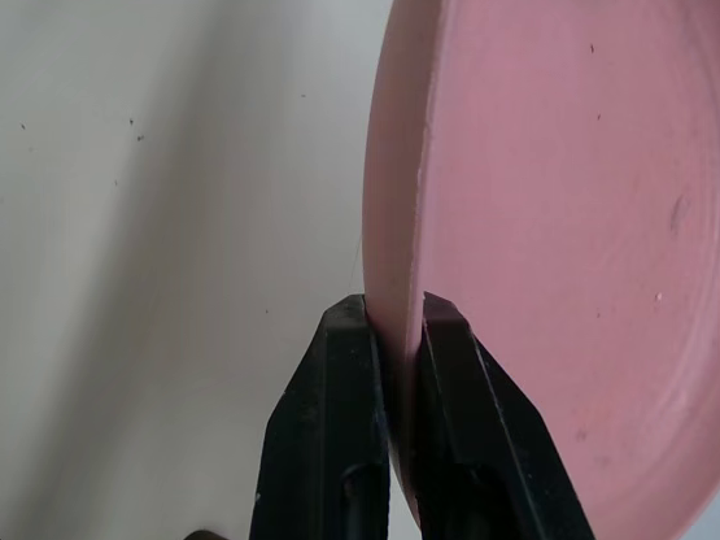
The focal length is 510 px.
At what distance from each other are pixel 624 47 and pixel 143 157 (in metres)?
0.163

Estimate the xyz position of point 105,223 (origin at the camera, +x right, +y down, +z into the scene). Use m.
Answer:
(-0.089, -0.016, 0.173)

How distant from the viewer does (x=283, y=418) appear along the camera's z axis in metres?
0.065

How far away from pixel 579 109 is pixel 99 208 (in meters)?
0.155

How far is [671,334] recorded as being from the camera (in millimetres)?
177

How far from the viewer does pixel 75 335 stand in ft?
0.537

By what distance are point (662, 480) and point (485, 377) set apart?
0.132 m

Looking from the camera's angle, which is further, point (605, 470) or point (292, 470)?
point (605, 470)

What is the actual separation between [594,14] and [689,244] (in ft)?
0.289

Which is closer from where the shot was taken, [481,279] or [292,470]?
[292,470]

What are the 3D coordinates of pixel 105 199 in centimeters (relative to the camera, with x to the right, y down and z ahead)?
(-8.9, -2.5, 17.4)

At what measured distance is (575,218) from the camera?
0.141 meters

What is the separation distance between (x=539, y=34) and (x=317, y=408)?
109mm

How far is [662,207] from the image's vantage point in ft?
0.556

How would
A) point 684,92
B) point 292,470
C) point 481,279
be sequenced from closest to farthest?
point 292,470 → point 481,279 → point 684,92

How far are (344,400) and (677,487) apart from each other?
5.89 inches

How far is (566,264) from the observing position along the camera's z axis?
13.9 centimetres

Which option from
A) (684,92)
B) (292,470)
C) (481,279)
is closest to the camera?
(292,470)

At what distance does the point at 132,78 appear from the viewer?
184 millimetres

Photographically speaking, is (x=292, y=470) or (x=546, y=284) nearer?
(x=292, y=470)

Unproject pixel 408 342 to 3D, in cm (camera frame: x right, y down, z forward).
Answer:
(0.7, 1.0, 7.3)

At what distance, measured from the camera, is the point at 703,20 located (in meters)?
0.166

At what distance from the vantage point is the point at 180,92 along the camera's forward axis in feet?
0.650
